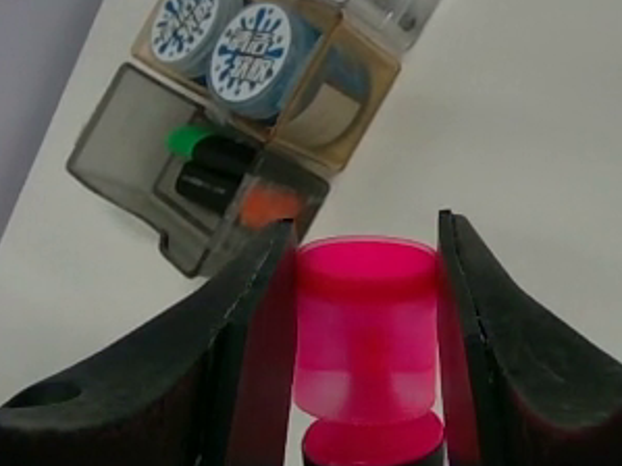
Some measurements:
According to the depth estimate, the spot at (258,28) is 442 mm from the camera.
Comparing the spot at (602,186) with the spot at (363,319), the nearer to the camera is the spot at (363,319).
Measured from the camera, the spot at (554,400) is 71 mm away.
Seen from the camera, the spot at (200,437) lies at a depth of 76 mm.
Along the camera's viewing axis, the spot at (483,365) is 84 mm out.
